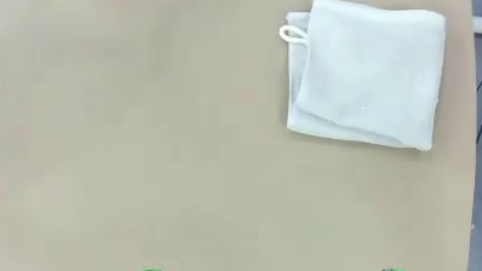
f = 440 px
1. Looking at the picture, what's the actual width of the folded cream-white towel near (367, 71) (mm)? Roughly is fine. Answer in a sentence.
From the image, the width of the folded cream-white towel near (367, 71) is estimated at 189 mm.
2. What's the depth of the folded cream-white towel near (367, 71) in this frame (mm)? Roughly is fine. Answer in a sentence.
Looking through the camera, the folded cream-white towel near (367, 71) is about 501 mm away.
